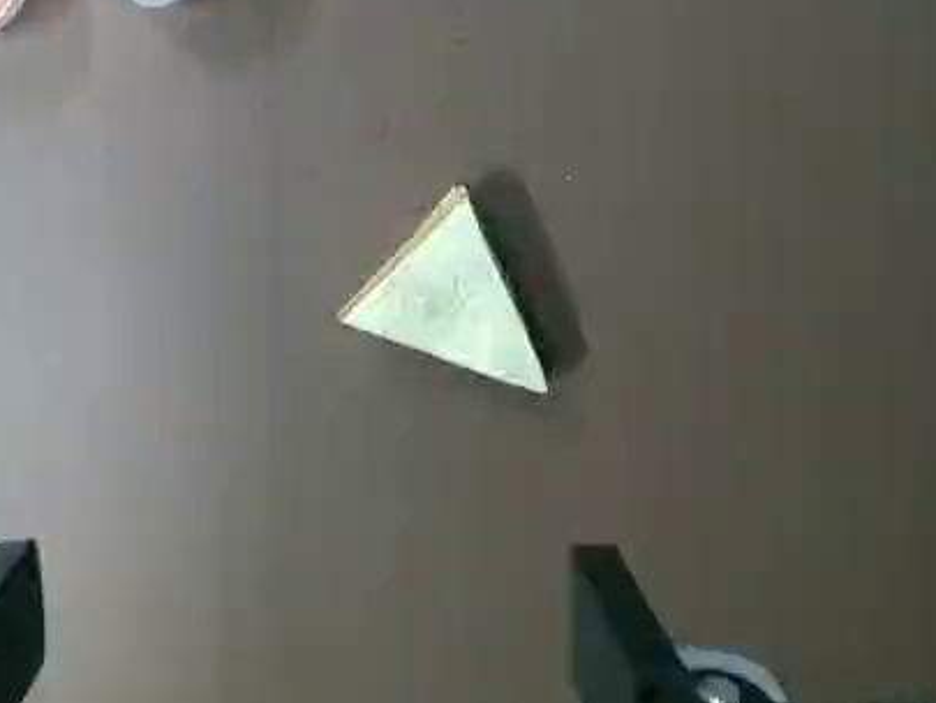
- Where is the pale triangular sandwich left-right relative to the gripper fingers, and how far?
A: left by 2.3 inches
B: right by 2.3 inches
- B: right by 2.3 inches
- Find the distance between the pale triangular sandwich and the camera.
A: 14.3 inches
B: 22.8 inches
- B: 22.8 inches
